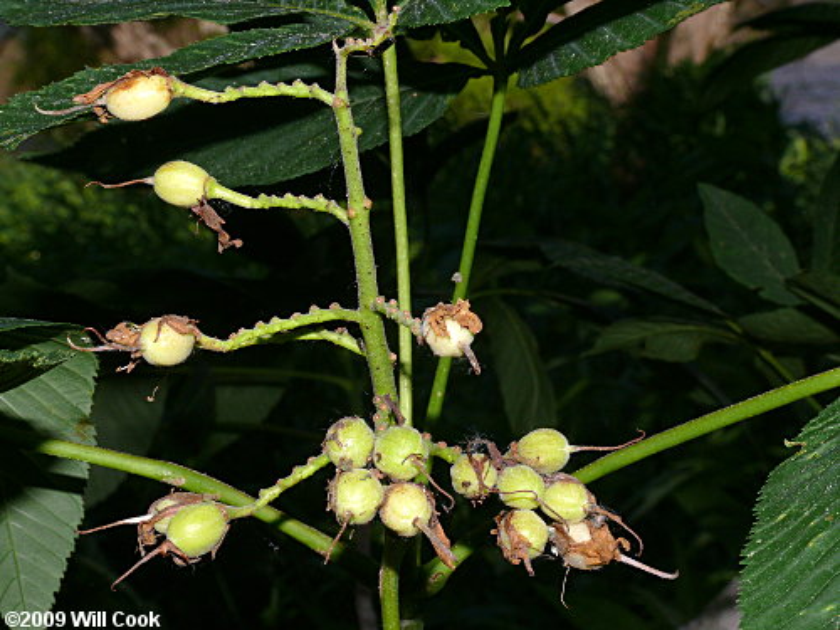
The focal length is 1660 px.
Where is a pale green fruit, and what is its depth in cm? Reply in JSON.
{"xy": [138, 98], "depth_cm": 36.2}
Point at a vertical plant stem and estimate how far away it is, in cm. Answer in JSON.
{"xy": [400, 222], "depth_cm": 40.7}
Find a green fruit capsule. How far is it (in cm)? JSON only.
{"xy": [543, 451], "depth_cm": 37.0}
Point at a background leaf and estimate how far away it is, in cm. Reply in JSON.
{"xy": [620, 273], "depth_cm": 56.8}
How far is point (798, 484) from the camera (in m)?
0.354
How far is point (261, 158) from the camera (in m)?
0.456
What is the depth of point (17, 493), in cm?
41.9
